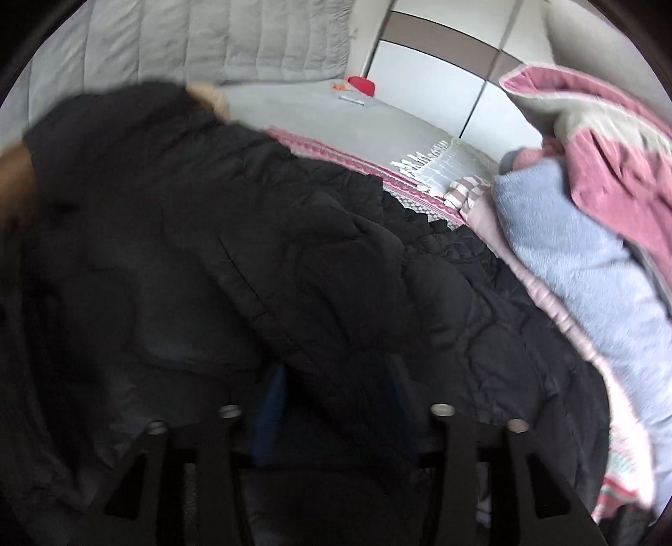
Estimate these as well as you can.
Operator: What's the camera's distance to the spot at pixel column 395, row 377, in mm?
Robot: 92 millimetres
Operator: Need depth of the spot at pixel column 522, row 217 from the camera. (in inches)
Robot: 9 inches
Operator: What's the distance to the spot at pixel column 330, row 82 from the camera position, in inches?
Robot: 33 inches
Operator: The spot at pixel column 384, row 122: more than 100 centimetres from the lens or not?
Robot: nope
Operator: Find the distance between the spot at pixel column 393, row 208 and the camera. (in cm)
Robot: 28 centimetres
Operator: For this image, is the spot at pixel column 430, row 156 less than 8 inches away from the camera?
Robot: nope
